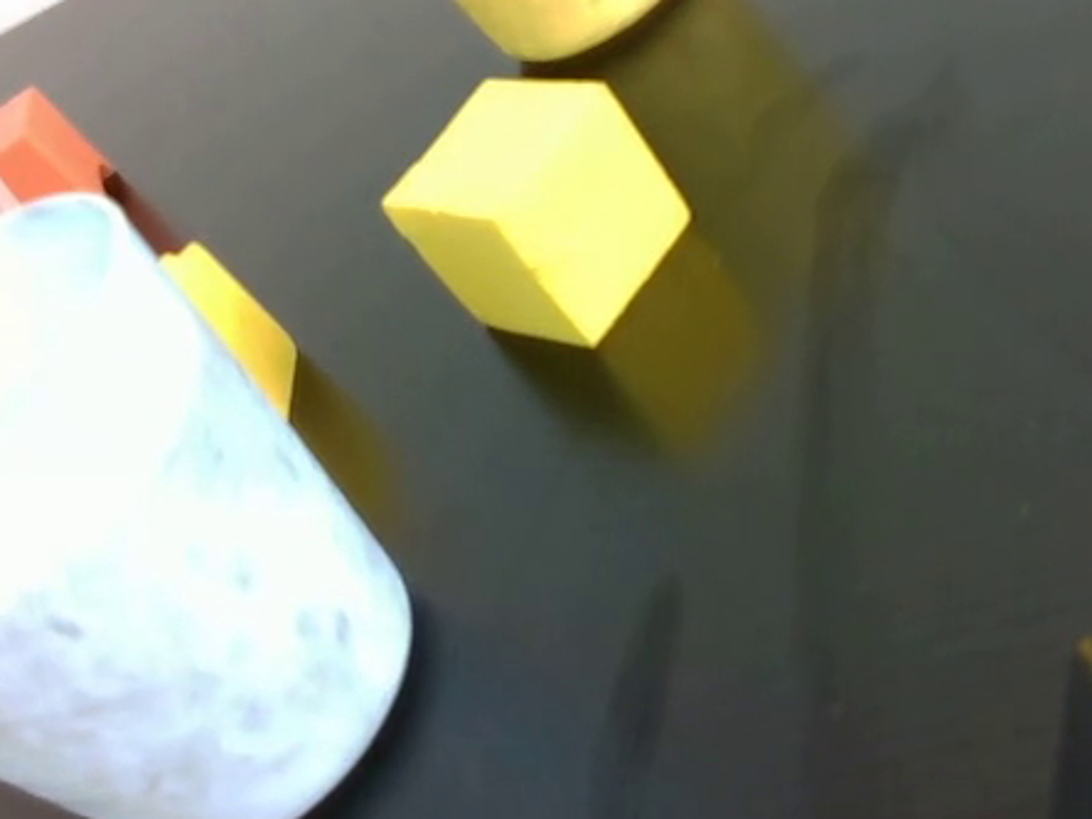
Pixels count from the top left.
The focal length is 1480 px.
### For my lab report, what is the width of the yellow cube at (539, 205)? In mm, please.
41 millimetres.

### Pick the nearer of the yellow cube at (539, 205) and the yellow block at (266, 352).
The yellow cube.

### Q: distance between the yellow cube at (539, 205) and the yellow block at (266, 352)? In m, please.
0.081 metres.

